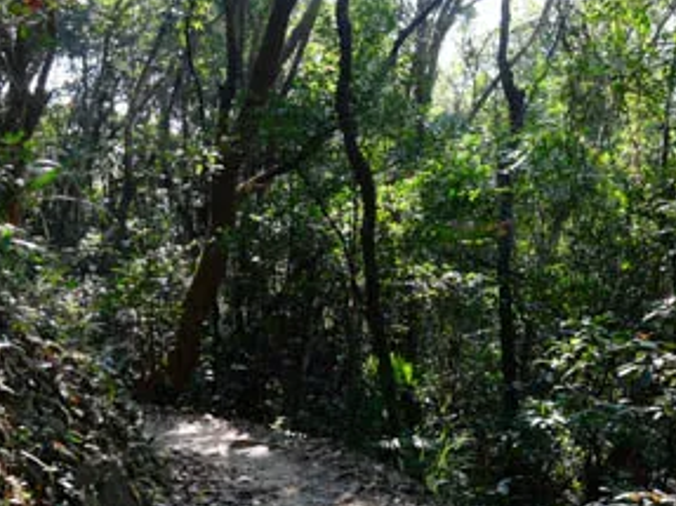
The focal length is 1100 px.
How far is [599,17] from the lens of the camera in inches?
509

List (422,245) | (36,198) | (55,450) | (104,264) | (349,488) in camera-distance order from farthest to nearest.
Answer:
(104,264) → (422,245) → (349,488) → (36,198) → (55,450)

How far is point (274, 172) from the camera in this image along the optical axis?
1445cm

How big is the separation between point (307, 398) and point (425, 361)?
68.1 inches

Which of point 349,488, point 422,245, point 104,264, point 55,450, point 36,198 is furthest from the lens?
point 104,264

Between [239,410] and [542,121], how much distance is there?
260 inches

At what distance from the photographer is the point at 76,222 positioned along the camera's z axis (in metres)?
23.5

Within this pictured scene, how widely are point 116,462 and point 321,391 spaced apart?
8980 mm

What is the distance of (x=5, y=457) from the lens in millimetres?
5022

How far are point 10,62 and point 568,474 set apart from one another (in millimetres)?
11321

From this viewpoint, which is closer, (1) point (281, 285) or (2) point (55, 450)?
(2) point (55, 450)

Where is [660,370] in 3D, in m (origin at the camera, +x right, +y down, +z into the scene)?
(2.33, 0.86, 8.27)

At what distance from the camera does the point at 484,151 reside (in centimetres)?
1453

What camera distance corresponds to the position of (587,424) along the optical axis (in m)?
9.19

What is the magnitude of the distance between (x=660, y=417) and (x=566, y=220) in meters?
5.49

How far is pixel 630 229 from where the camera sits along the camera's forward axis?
1179cm

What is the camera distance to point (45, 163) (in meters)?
6.32

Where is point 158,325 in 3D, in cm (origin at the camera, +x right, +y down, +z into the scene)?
(-254, 103, 1538)

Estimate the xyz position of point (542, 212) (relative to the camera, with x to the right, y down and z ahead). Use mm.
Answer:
(2541, -501, 14094)

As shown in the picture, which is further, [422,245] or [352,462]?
[422,245]

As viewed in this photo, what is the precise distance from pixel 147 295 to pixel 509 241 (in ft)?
16.5

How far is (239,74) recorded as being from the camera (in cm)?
1634
